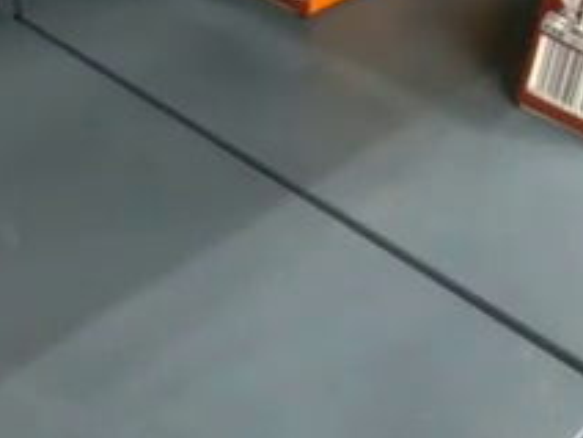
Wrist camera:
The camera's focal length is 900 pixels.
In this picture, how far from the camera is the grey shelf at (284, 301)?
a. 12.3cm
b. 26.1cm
b. 26.1cm
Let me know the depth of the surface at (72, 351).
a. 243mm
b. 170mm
a. 243mm
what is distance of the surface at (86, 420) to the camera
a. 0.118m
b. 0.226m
b. 0.226m
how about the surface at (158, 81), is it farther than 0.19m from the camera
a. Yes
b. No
a. Yes
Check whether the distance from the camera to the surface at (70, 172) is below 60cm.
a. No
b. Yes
b. Yes
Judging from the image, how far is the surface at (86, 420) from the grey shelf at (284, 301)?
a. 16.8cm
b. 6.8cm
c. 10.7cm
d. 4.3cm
b. 6.8cm
